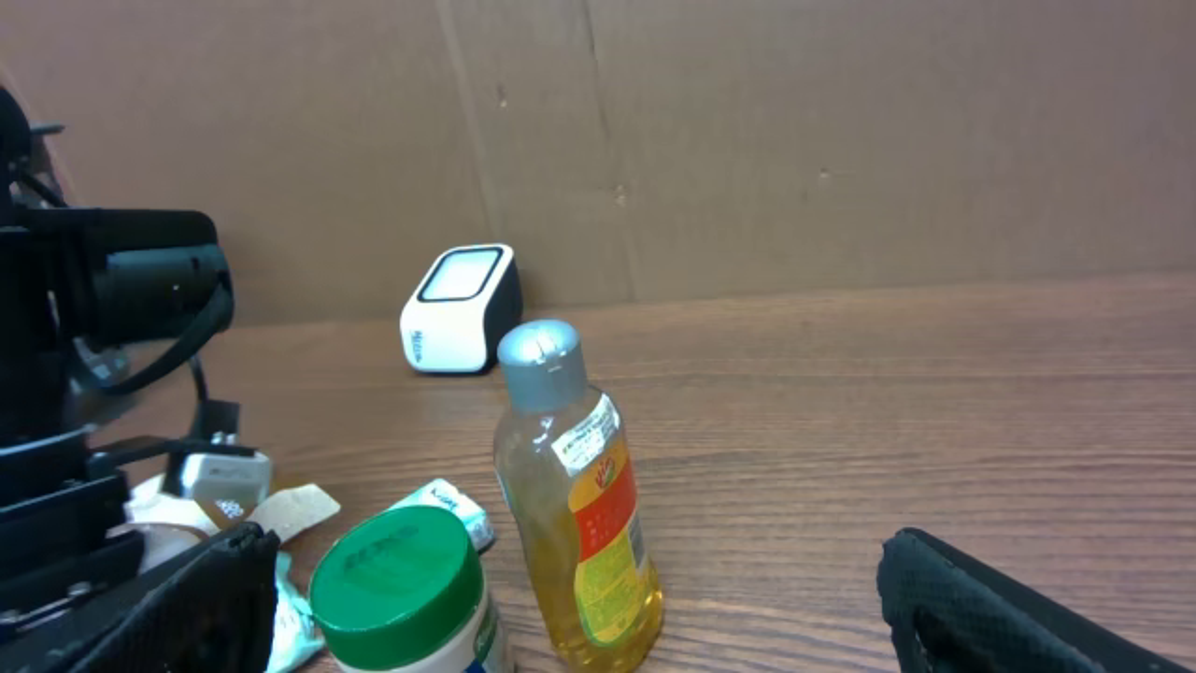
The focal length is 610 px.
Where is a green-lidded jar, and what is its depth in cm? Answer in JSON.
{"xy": [404, 614], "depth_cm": 21.8}
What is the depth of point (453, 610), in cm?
22.5
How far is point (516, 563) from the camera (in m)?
0.347
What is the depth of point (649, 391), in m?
0.486
